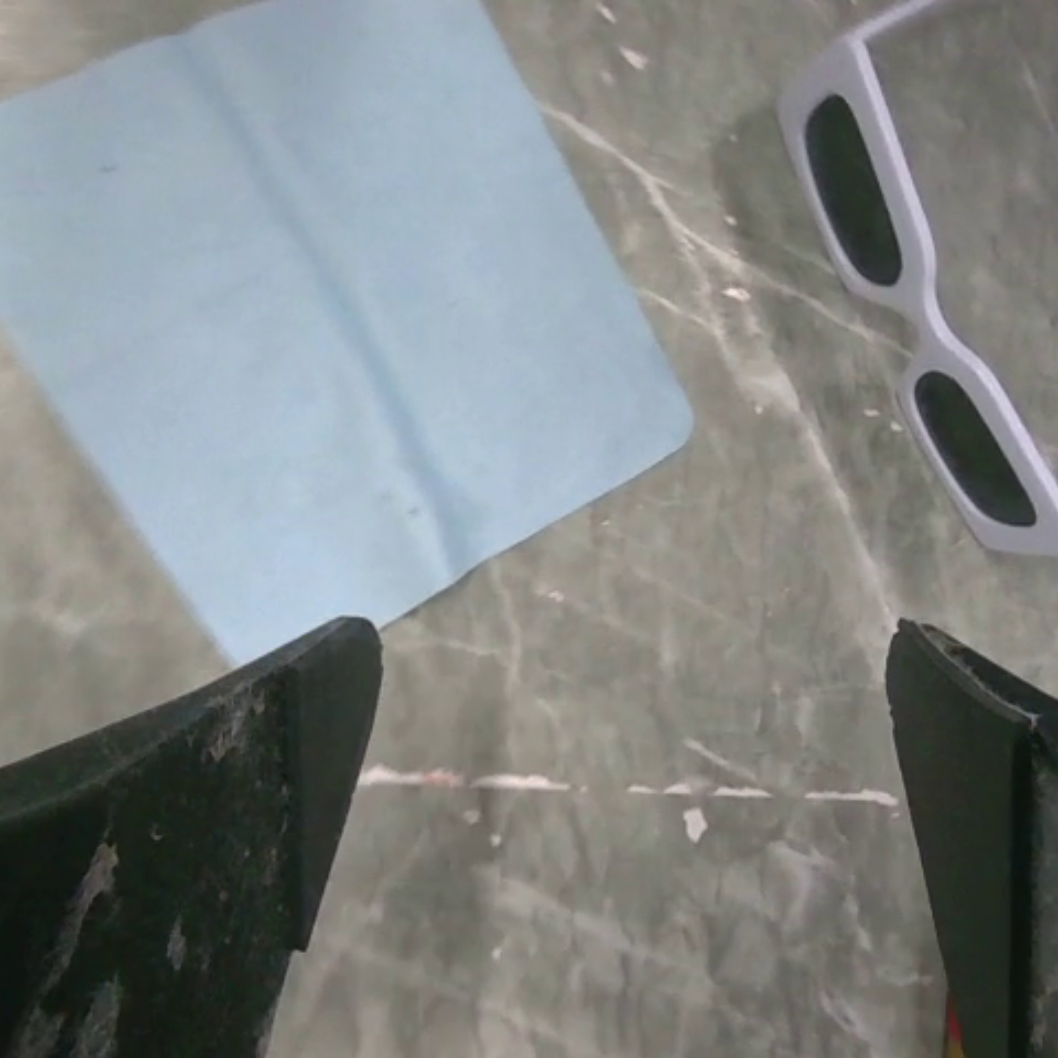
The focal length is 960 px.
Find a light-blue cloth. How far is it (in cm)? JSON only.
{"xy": [272, 236], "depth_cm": 22.4}
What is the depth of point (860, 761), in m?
0.28
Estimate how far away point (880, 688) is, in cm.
27.9
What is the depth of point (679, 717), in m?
0.26
